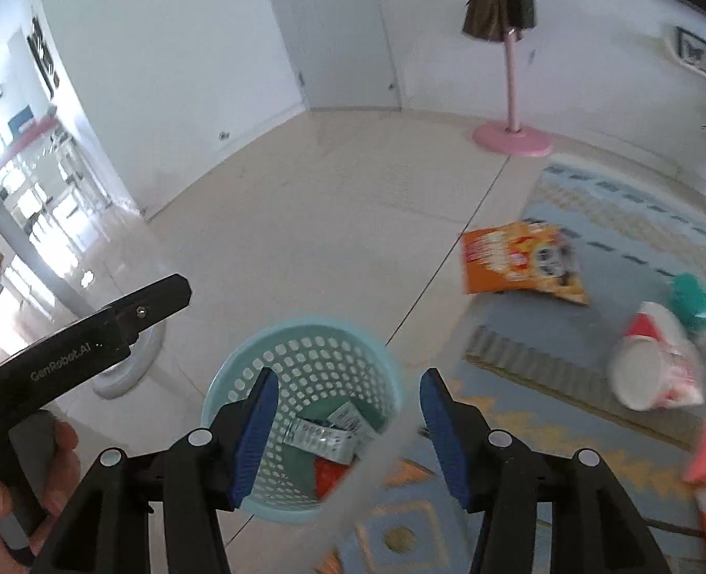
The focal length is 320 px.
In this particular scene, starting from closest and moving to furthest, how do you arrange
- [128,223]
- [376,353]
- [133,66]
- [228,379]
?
[376,353] < [228,379] < [133,66] < [128,223]

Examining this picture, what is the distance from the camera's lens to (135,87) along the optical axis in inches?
45.81

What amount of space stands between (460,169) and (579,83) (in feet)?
2.607

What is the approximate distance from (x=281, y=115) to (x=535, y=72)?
163.3 cm

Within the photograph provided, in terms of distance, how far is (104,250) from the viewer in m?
1.497

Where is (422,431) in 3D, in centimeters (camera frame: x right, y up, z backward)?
(4.3, -8.9, -18.0)

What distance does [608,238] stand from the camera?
24.4 centimetres

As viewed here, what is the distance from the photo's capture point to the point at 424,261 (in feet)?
2.697

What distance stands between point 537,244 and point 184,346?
89.4 centimetres

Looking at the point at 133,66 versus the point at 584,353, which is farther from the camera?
the point at 133,66

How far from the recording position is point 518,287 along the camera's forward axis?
222 millimetres

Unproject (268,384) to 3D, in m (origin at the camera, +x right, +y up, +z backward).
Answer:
(-0.029, -0.033, -0.101)

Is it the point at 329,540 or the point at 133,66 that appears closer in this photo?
the point at 329,540

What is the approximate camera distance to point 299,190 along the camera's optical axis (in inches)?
48.84

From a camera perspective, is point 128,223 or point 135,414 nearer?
point 135,414

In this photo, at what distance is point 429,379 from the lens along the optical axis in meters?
0.107

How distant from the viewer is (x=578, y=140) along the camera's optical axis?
1142 millimetres

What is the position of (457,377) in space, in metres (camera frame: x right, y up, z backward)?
(0.070, -0.060, -0.199)

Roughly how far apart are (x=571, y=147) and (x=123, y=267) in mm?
2180

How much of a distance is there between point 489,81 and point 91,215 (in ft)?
10.679

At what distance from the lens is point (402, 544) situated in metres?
0.135

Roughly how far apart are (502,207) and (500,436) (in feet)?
3.198

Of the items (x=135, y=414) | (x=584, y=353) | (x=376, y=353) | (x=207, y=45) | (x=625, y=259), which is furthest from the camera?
(x=207, y=45)
